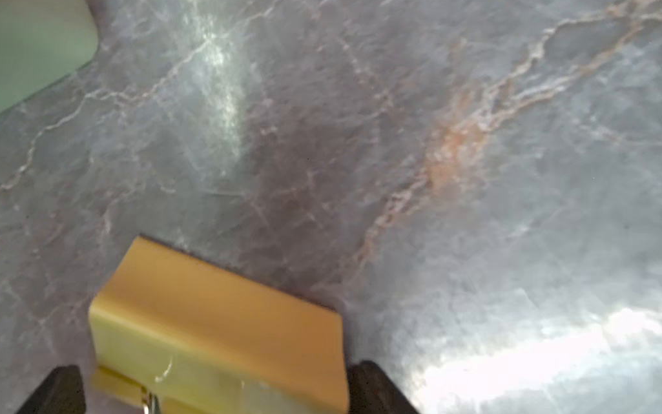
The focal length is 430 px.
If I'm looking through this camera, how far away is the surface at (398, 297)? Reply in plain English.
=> The surface at (398, 297) is at a depth of 4.3 inches.
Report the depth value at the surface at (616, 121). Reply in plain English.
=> The depth of the surface at (616, 121) is 4.2 inches.
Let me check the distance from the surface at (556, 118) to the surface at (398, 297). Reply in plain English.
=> The distance of the surface at (556, 118) from the surface at (398, 297) is about 1.9 inches.
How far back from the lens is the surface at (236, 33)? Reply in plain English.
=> The estimated depth of the surface at (236, 33) from the camera is 3.6 inches.
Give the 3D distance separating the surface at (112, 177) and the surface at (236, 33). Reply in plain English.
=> Measured point to point, the surface at (112, 177) and the surface at (236, 33) are 1.7 inches apart.
